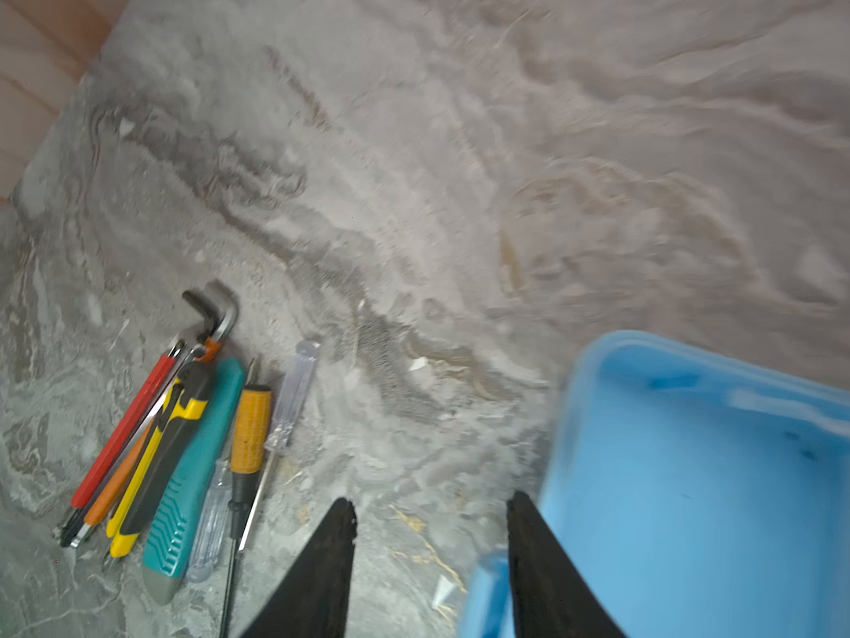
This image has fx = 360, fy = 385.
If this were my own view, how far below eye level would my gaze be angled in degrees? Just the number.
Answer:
73
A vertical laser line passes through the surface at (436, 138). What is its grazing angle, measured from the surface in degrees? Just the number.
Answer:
90
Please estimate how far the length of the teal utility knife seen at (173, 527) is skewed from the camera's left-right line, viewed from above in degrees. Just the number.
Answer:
77
